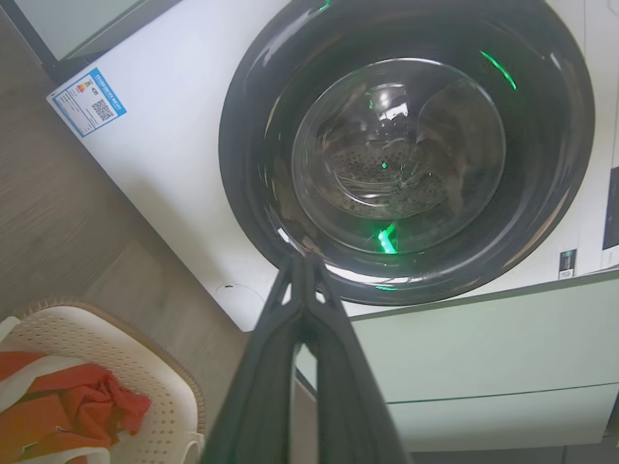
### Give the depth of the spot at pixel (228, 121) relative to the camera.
40.6 cm.

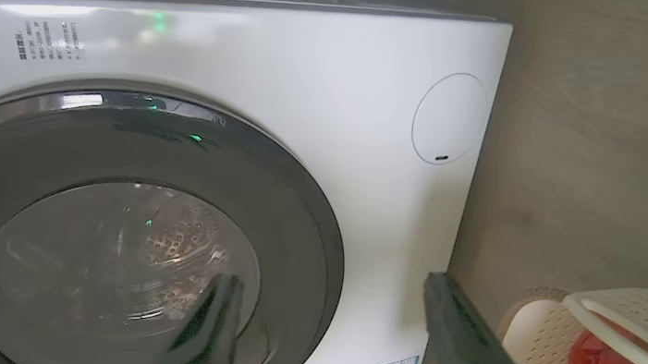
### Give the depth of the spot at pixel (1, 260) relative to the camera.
45.4 cm.

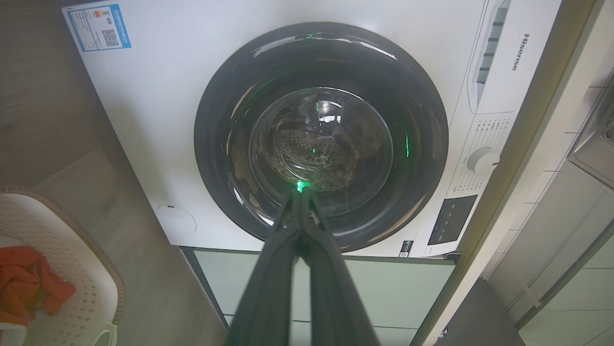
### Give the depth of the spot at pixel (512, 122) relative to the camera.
43.3 cm.

